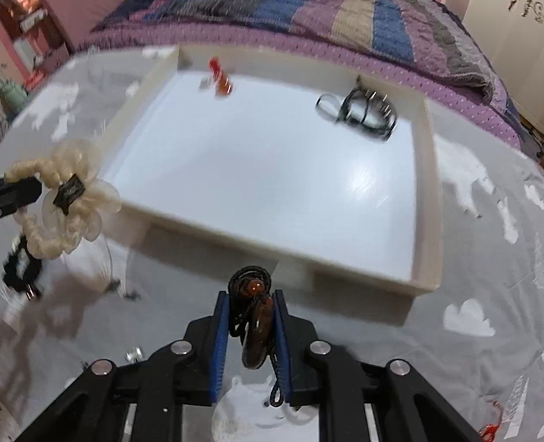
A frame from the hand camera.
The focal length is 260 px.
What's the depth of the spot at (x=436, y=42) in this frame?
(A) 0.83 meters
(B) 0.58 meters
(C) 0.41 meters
A
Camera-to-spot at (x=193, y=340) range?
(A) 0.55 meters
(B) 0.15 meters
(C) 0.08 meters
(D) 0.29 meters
C
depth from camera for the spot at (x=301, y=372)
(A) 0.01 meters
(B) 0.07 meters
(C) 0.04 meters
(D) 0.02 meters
B
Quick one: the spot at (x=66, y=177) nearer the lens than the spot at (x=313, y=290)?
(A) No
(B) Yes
B
